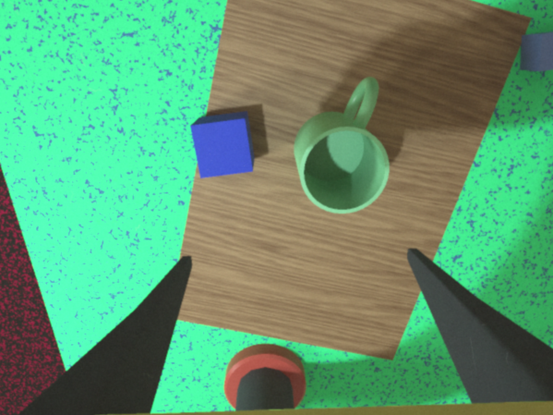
Q: What's the camera depth reading for the mug at pixel (342, 155)?
A: 391 millimetres.
Q: Relative to the camera, is point (418, 226) farther off than point (487, 9)?
A: Yes.
Q: What depth would a depth sensor at the camera report for point (145, 208)?
A: 410 millimetres.
Q: Camera-wise, the cube at pixel (222, 144) or point (471, 220), which is closer?
A: The cube at pixel (222, 144).
Q: which is deeper point (267, 152) or point (255, 326)
A: Point (255, 326).
Q: How far off is the cube at pixel (222, 144) from the mug at pixel (342, 155)?
A: 115 millimetres.
Q: please estimate depth for point (186, 159)
A: 394 millimetres.
Q: If you measured straight from point (267, 152) to point (255, 326) with a ruler, what would you get?
A: 191 millimetres.
